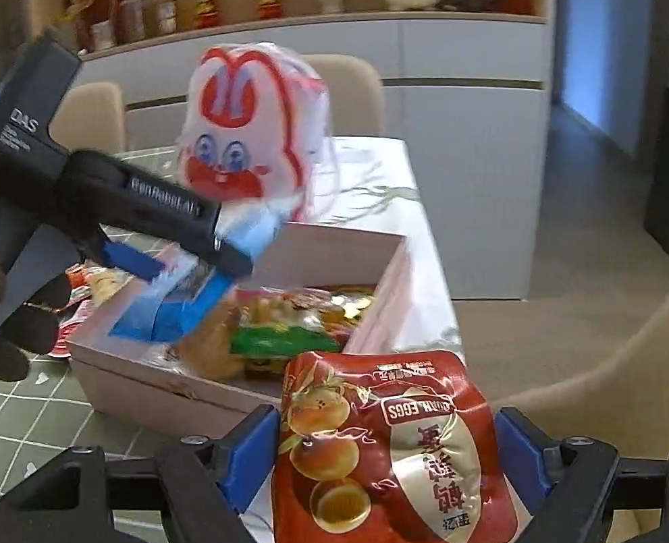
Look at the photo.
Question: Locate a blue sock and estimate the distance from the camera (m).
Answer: not found

Question: Work out how far the green wrapper is from the camera's viewpoint. (Unit: m) Roughly is fine.
Answer: 0.34

